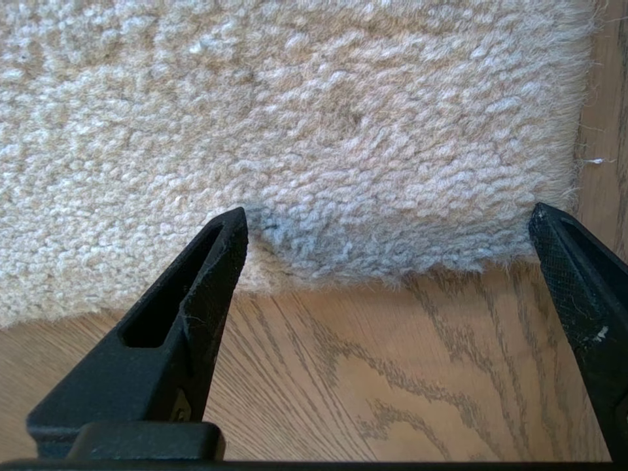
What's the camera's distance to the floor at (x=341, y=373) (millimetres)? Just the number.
217
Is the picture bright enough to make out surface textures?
Yes, it is well lit and textures such as the wood grain and the woolly pile show clearly.
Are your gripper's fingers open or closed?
Open, spread wide apart
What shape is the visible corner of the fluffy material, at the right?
Roughly a right angle
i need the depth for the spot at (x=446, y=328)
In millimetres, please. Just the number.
179
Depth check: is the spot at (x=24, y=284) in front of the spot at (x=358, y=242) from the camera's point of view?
No.
